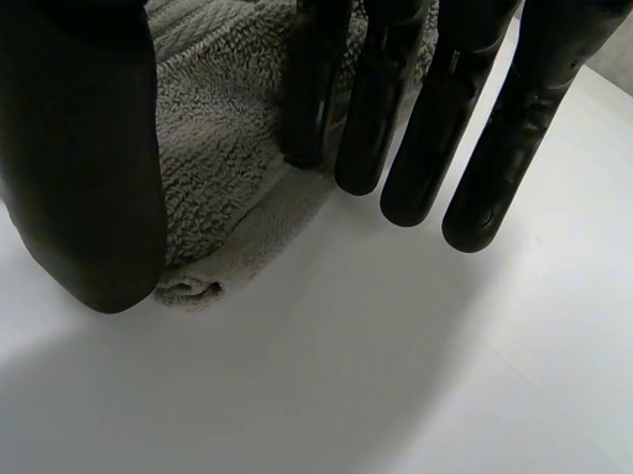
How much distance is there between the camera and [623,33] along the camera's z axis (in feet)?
1.75

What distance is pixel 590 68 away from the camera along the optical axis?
1.840 ft

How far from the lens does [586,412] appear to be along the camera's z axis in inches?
5.70

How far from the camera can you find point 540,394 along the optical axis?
0.14 meters

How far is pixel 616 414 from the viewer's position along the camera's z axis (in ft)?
0.49

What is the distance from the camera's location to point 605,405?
0.488 feet

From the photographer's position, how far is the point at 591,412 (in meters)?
0.14
